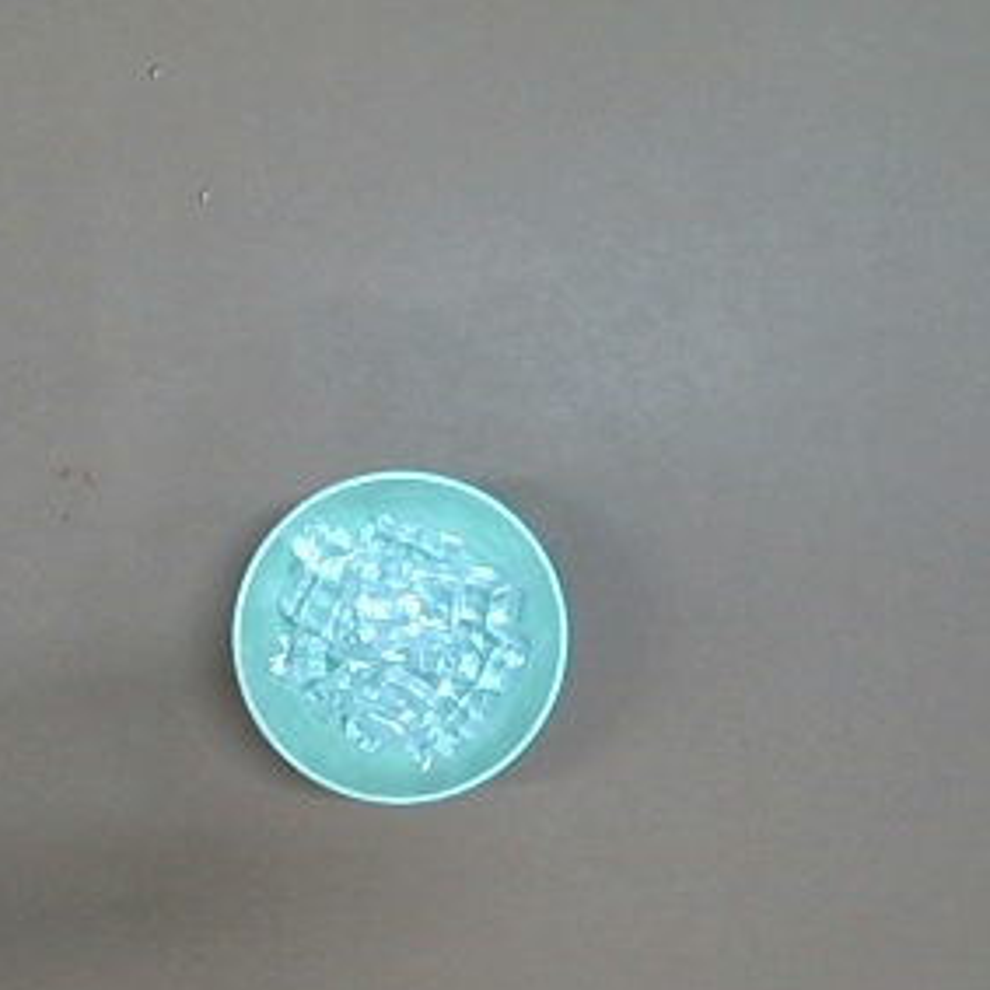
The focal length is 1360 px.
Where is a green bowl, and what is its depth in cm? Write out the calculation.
Location: (425, 498)
Edge pixels: (232, 638), (568, 638)
Size in pixels = 568 − 232 = 336 px
Real size ≈ 13.7 cm
Depth = focal length × real size ÷ size in pixels = 1360 × 13.7 ÷ 336 = 55.5 cm
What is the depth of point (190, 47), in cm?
57.0
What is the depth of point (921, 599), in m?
0.60
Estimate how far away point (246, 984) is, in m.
0.61
